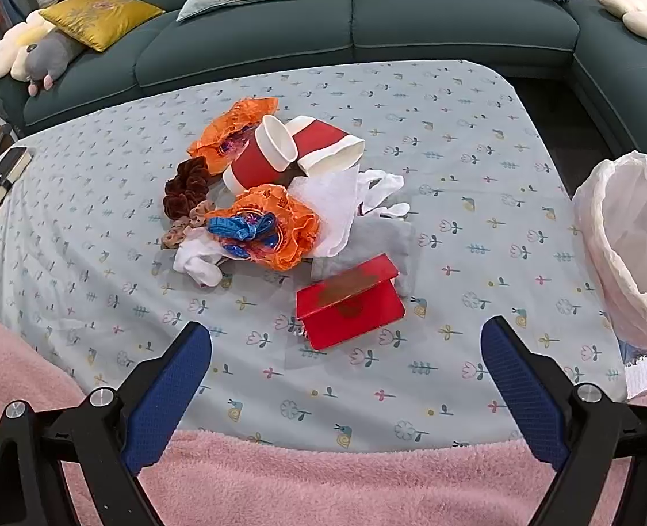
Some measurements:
the pink blanket at pixel <343, 509> distance from viewpoint (cm) = 22.5
line length the pink blanket at pixel <343, 509> to the table at pixel <458, 169> (cm) = 37.1
the spot at <552, 144> to the spot at <424, 249> straight line (cm) = 94.7
farther from viewpoint the spot at <224, 511> vs the table at pixel <458, 169> = table at pixel <458, 169>
true distance the spot at <224, 511> to the spot at <221, 242> (cm) = 25.3
